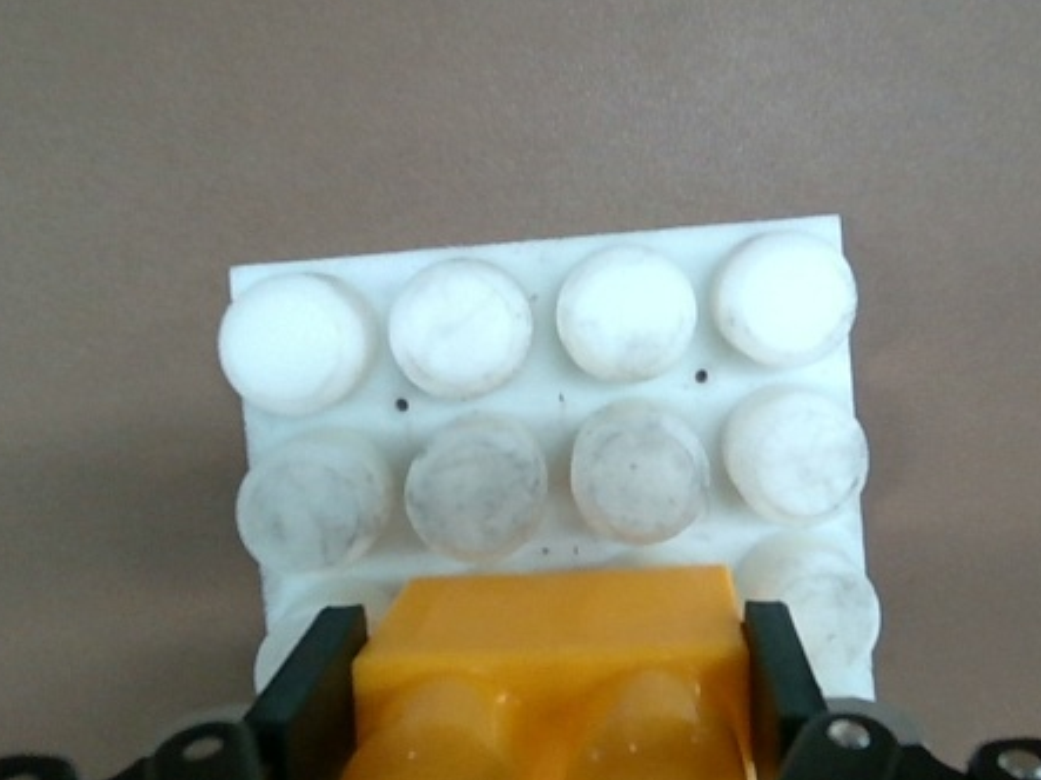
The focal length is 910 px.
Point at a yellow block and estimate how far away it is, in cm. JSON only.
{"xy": [567, 705], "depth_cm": 13.6}
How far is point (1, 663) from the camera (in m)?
0.19
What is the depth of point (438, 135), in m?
0.19
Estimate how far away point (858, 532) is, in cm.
18.6
